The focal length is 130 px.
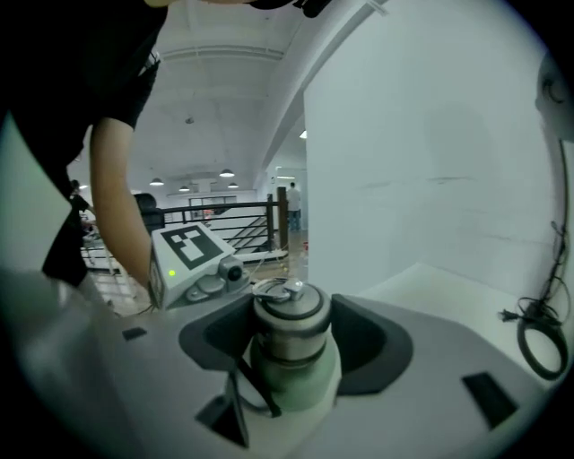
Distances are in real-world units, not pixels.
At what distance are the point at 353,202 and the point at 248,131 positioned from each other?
4.379 meters

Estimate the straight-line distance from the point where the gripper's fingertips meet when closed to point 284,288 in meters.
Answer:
0.015

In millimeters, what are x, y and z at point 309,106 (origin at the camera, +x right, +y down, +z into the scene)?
(167, -1106, 981)

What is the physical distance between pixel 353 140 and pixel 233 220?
2.489 metres

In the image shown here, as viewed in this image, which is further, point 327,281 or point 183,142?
point 183,142

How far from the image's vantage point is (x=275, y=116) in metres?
1.893

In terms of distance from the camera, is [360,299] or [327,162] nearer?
[360,299]

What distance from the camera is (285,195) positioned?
93.62 inches

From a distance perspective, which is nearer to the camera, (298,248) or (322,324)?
(322,324)

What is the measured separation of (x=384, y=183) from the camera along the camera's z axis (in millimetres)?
493

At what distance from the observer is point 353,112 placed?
56.5cm

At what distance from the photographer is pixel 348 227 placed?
73.8 centimetres

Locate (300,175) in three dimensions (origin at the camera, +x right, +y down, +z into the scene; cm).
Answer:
(36.6, -203.5, 506.6)

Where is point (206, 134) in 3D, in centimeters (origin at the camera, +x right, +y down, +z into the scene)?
(-257.5, -281.0, 322.7)

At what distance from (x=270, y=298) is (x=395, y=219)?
0.575 meters

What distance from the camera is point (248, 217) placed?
8.527ft

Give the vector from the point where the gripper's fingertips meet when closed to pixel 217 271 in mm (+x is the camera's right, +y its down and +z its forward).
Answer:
(-77, -3, 31)

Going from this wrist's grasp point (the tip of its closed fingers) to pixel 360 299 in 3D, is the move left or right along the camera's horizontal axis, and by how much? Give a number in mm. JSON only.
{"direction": "right", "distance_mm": 56}

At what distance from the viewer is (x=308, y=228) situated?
123.0 centimetres

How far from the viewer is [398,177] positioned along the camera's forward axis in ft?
1.399

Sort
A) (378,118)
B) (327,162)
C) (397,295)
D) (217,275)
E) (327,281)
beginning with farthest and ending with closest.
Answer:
(327,281), (327,162), (378,118), (397,295), (217,275)

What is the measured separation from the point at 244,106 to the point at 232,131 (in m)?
0.994

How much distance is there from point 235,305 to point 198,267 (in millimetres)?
63

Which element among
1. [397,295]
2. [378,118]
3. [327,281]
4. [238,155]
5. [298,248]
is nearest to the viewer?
[397,295]

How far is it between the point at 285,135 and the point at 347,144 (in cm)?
187.6

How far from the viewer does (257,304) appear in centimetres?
9.2

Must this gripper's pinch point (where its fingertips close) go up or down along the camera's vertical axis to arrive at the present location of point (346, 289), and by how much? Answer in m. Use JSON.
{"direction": "down", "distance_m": 0.334}
